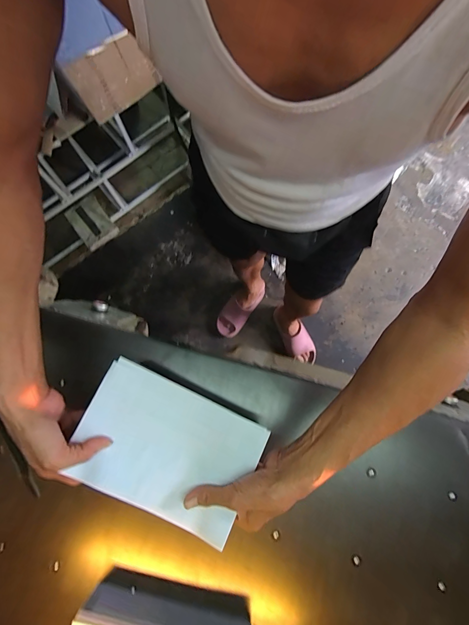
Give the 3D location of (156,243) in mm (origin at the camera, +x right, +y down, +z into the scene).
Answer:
(-384, -340, 1483)

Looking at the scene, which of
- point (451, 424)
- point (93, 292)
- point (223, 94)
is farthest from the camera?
point (93, 292)

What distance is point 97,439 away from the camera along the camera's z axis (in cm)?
35.4

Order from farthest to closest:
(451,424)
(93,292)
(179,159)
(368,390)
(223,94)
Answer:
(179,159) > (93,292) > (451,424) > (368,390) > (223,94)

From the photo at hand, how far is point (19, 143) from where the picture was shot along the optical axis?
0.28 m

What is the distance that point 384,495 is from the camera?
0.43m

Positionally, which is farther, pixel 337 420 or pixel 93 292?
pixel 93 292

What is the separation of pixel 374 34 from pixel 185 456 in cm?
41.8

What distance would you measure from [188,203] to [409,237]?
43.45 inches

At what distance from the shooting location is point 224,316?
1.36 m

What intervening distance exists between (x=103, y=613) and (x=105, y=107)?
3.884 ft

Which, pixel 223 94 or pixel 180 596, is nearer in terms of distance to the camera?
pixel 223 94

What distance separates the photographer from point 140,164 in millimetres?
1558

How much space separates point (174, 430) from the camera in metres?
0.39

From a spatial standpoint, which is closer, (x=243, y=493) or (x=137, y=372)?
(x=243, y=493)

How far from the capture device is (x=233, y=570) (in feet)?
1.37

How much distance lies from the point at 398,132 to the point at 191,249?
4.263 feet

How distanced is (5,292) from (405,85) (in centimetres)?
38.5

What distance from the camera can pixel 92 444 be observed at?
0.35 meters

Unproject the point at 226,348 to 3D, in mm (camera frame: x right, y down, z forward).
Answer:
(-35, 160, 1344)

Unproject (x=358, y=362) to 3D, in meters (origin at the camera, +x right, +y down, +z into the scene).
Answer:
(0.545, 0.218, 1.316)

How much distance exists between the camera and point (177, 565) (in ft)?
1.36
